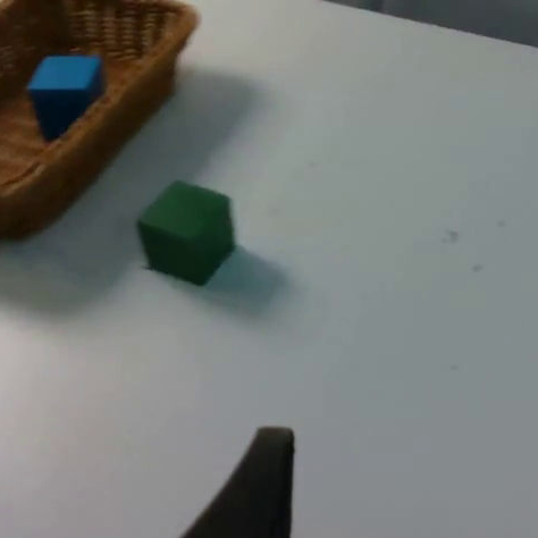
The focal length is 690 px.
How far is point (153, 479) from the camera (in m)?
0.418
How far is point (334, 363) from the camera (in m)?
0.472
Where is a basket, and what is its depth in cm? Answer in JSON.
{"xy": [131, 102], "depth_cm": 59.7}
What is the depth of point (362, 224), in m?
0.562
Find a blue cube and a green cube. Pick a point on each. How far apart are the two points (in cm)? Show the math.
Blue cube: at (65, 92), depth ≈ 57.7 cm
Green cube: at (188, 233), depth ≈ 48.3 cm
Gap across the image ≈ 17.2 cm
Depth gap = 57.7 - 48.3 = 9.4 cm
Distance = √(gap across the image² + depth gap²) = √(17.2² + 9.4²) = 19.6 cm
